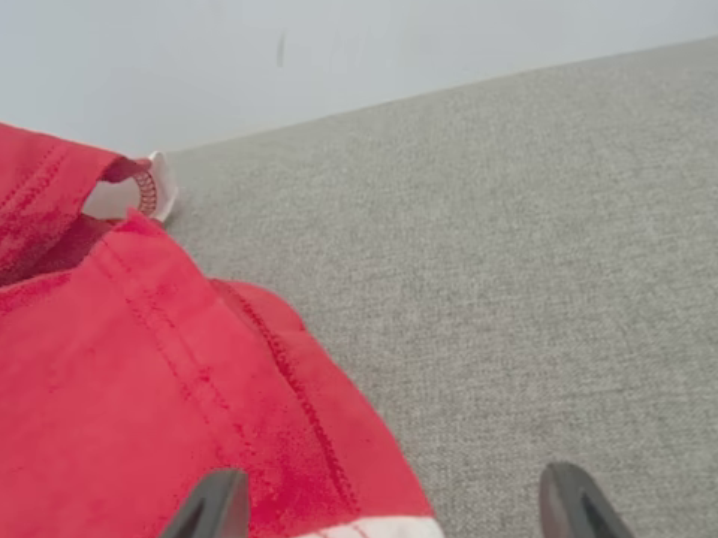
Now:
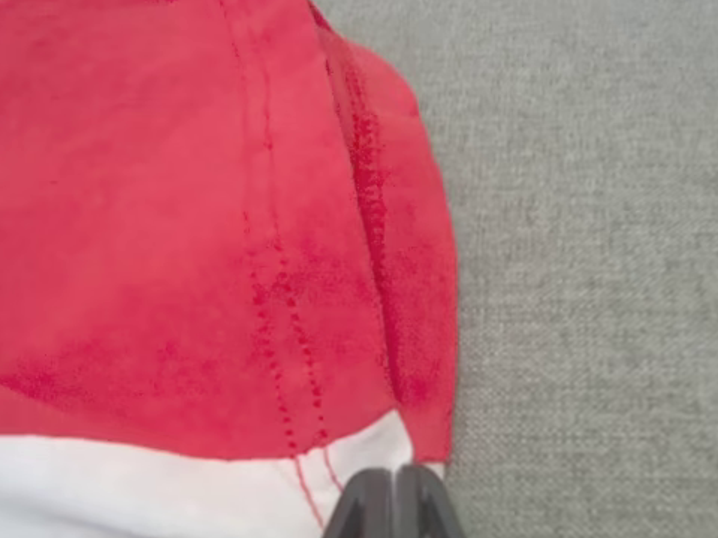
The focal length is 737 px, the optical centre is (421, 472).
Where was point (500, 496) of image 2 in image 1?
out of view
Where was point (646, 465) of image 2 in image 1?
out of view
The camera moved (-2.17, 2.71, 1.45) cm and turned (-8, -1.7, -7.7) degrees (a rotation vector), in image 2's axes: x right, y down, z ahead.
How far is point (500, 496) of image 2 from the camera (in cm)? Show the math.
Same point in image 1: out of view, so can't triangulate
Estimated depth ~ 10.5 cm
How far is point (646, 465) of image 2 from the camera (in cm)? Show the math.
Same point in image 1: out of view, so can't triangulate
Estimated depth ~ 10.4 cm
